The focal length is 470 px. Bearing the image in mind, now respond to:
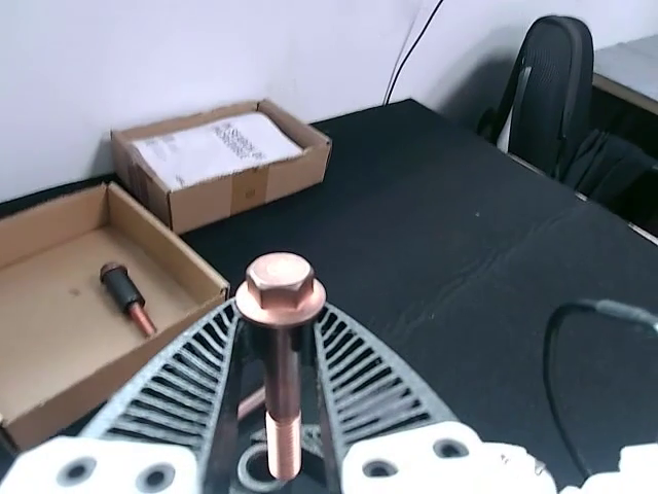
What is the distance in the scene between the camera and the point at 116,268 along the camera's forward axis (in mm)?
346

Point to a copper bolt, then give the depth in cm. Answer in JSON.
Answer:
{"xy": [280, 382], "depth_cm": 12.9}

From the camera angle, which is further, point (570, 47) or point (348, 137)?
point (570, 47)

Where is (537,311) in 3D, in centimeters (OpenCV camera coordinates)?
(21.3, 7.0, 46.0)

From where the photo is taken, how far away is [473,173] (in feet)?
2.135

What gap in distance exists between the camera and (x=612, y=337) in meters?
0.458

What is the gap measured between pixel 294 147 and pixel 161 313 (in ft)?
0.784

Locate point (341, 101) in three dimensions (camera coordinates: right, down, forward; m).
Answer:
(0.032, -0.200, 0.672)

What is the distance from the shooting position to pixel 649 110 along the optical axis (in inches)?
40.19

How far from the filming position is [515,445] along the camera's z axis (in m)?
0.341

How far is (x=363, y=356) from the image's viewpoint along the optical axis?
0.099 metres

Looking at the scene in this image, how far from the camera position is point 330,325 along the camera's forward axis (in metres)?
0.114

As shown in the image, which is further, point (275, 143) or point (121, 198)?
point (275, 143)

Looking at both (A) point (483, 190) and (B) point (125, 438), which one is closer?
(B) point (125, 438)

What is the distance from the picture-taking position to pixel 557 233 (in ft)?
1.907

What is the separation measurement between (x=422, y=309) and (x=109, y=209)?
28.6 cm

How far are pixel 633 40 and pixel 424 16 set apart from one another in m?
1.031

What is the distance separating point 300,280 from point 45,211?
0.323 meters
